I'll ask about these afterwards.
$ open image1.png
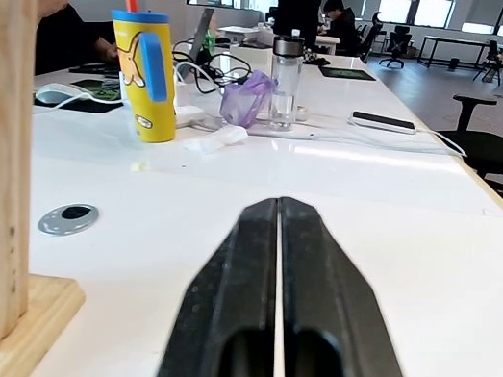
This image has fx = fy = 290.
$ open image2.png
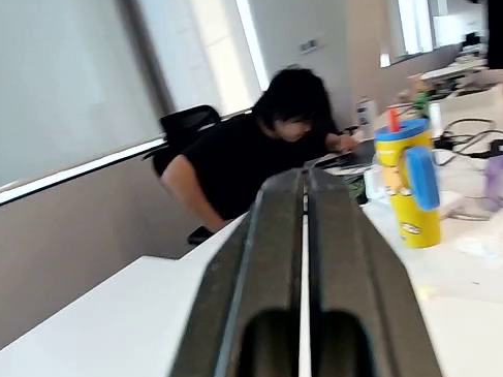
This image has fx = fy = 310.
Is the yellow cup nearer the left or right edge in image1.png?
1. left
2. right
1
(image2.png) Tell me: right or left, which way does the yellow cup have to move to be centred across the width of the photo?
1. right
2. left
2
